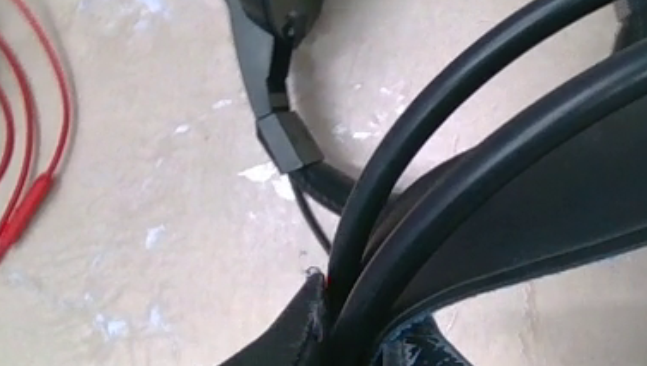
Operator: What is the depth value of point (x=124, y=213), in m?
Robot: 0.36
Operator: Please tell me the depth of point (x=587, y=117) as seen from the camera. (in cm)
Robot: 10
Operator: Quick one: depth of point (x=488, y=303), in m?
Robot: 0.31
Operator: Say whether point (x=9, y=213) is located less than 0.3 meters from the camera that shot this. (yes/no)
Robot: No
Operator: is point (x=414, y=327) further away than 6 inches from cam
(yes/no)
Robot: No
